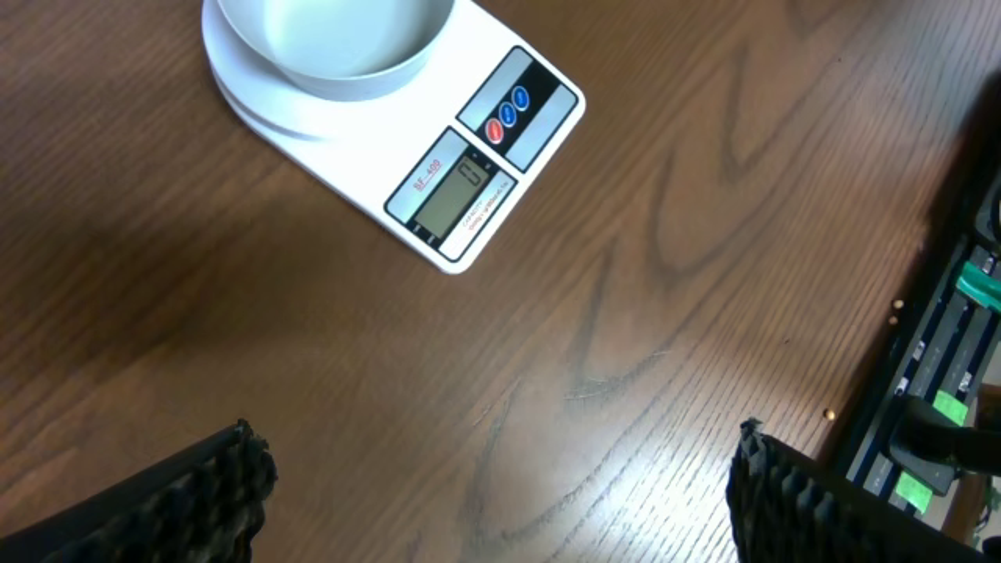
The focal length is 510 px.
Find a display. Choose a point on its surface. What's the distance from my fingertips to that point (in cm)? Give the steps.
Where the fingertips would meet: pixel (499, 461), depth ≈ 9.5 cm
Display: pixel (457, 190), depth ≈ 31.1 cm
Forward = object depth - fingertip depth = 31.1 - 9.5 = 21.6 cm
Right of the fingertips ≈ -2.8 cm
Down from the fingertips ≈ -9.0 cm
Straight-line distance = √(forward² + right² + down²) = √(21.6² + (-2.8)² + (-9.0)²) = 23.6 cm
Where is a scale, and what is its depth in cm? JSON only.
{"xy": [432, 154], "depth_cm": 30.9}
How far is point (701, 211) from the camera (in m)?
0.356
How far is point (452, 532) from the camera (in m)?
0.298
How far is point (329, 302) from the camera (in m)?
0.307
